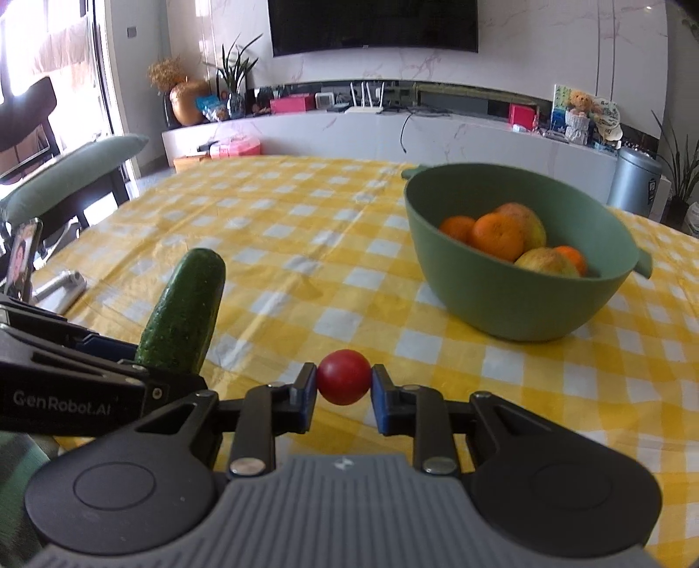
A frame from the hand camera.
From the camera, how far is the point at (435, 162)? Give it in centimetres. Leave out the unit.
155.8

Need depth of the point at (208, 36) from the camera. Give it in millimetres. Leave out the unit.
1657

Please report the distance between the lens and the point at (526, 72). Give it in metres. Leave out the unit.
1.235

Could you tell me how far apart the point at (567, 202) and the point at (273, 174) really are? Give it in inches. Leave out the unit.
17.4

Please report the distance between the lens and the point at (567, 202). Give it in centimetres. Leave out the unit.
25.7

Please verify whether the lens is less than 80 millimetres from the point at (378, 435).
no

